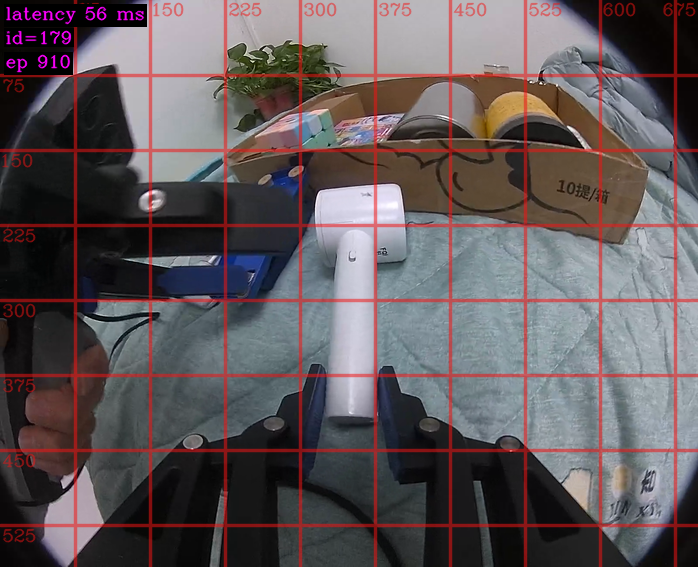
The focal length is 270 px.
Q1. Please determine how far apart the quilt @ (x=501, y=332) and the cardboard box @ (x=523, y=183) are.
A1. The distance is about 11.1 cm.

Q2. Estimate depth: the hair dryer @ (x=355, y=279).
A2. The hair dryer @ (x=355, y=279) sits about 14.7 cm away.

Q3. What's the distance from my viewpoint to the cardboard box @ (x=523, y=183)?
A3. The camera is 14.9 cm from the cardboard box @ (x=523, y=183).

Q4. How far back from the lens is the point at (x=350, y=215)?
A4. I'd estimate 16.5 cm.

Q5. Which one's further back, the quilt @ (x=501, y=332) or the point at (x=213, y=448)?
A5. The quilt @ (x=501, y=332), it's more distant.

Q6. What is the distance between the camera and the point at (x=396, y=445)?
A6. It's roughly 7.2 cm from the lens.

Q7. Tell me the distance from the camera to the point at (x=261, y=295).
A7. 20.6 cm or so.

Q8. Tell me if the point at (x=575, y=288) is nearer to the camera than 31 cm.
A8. yep

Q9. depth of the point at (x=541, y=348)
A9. I'd estimate 11.6 cm.

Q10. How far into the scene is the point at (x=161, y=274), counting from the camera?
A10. 12.4 cm from the camera.

